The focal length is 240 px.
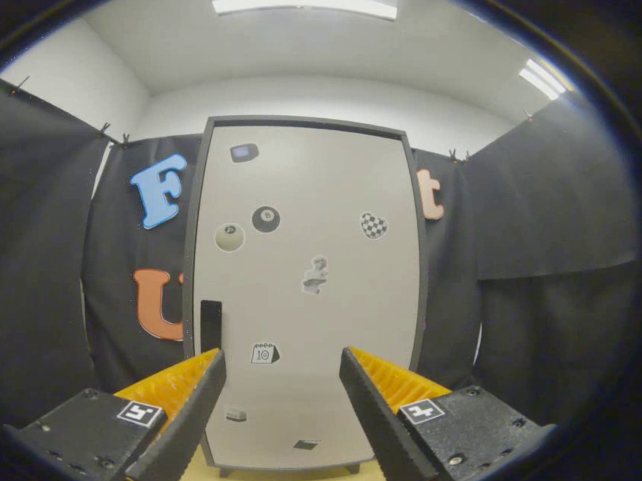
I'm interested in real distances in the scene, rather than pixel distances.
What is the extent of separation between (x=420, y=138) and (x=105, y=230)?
1934 millimetres

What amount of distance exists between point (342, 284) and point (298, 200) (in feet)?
0.544

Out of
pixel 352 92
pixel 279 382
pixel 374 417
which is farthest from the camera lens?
pixel 352 92

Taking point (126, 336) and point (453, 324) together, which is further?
point (453, 324)

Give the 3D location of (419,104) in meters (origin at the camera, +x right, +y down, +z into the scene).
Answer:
(0.855, -1.246, 1.514)

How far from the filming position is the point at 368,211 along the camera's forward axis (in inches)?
15.93

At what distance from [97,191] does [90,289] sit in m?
0.580

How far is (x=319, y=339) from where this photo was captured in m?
0.340

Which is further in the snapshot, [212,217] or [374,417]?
[212,217]

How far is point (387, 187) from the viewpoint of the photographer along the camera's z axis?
42.5cm

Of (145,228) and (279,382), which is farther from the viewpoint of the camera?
(145,228)

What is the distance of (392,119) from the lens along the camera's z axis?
4.679ft

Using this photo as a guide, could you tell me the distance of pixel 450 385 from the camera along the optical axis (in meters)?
0.835

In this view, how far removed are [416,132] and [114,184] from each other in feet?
6.056

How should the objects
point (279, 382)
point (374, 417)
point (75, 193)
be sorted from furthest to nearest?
point (75, 193)
point (279, 382)
point (374, 417)

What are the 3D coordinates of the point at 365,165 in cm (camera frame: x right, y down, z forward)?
(8.6, -15.8, 42.9)

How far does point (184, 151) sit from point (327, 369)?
118.6 cm

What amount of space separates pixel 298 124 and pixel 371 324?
1.432 feet

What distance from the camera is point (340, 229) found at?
0.387 meters

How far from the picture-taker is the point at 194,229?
341 mm

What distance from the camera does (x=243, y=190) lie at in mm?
374

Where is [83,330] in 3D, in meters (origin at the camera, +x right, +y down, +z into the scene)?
(-1.076, 0.474, 0.622)

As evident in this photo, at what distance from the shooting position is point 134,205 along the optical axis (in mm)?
891
